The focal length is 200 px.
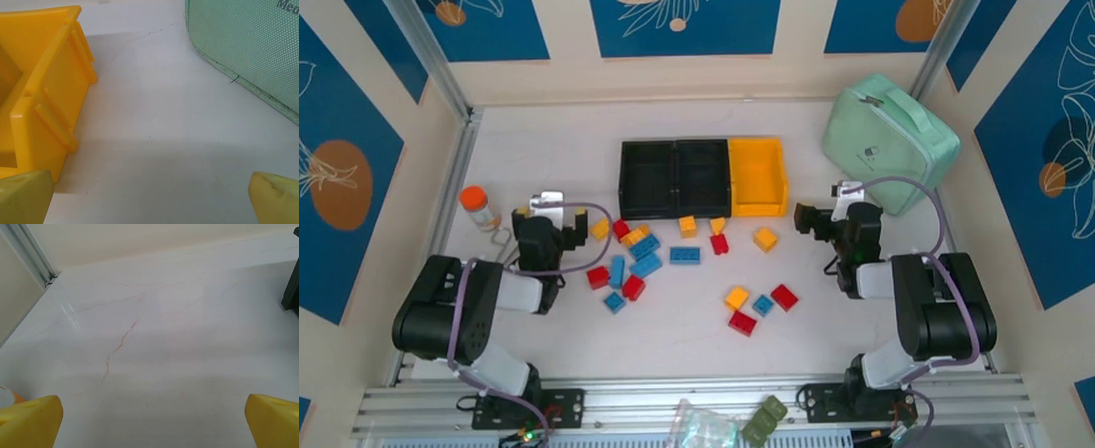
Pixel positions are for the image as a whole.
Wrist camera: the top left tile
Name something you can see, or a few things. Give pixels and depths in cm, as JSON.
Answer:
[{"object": "yellow bin", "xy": [38, 99], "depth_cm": 12.8}, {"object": "mint-green case", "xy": [251, 48], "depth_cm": 17.3}]

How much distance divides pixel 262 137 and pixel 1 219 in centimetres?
18.1

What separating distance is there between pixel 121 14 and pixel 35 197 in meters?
0.329

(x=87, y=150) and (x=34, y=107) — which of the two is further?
(x=87, y=150)

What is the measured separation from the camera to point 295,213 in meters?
0.067

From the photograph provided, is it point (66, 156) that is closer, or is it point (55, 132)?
point (55, 132)

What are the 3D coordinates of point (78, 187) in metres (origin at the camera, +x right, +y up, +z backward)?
(-0.058, -0.062, -0.163)

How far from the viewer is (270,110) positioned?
0.186 meters

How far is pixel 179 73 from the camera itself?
0.233 metres

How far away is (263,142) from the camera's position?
6.63 inches

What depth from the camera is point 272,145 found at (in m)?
0.166

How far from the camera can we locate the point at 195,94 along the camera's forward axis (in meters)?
0.211

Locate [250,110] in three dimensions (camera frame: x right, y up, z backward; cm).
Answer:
(9.7, 0.1, -18.9)

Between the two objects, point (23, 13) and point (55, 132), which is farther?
point (23, 13)

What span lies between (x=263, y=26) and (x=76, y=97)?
17.5cm

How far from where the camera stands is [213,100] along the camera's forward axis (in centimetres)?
20.3

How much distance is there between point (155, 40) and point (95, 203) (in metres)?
0.220

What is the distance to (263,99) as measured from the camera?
192 millimetres
